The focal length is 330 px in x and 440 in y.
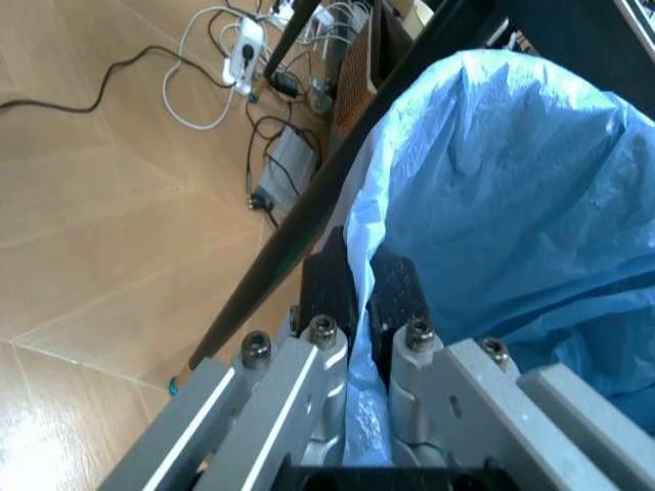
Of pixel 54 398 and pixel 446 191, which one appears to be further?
pixel 54 398

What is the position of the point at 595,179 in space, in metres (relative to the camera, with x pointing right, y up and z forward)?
(0.141, 0.026, 0.172)

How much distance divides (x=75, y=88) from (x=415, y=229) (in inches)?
38.49

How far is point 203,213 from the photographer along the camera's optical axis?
900mm

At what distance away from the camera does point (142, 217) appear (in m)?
0.802

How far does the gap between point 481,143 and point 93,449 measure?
0.728 metres

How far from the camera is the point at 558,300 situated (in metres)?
0.197

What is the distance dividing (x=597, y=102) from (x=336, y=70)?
1409 mm

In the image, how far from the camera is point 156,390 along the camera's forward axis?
68.1 centimetres

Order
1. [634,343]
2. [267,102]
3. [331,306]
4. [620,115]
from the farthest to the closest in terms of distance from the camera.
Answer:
[267,102] → [634,343] → [620,115] → [331,306]

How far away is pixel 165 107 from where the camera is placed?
0.959 meters

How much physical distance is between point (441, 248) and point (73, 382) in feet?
2.316

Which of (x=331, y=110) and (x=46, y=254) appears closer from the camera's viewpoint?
(x=46, y=254)

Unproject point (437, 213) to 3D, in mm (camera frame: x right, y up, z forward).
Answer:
(62, 14, 183)

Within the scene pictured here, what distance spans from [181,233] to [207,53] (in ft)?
1.846

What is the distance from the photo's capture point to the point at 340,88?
1.221m

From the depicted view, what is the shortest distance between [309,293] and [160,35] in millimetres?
1193

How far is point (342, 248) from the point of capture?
120 mm

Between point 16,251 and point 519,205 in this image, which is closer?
point 519,205

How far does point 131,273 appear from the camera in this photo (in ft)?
2.425

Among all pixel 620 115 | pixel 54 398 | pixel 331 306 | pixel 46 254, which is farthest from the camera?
pixel 46 254

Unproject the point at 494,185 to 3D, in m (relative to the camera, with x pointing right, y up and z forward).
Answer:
(0.091, 0.025, 0.178)

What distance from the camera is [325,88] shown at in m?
1.325
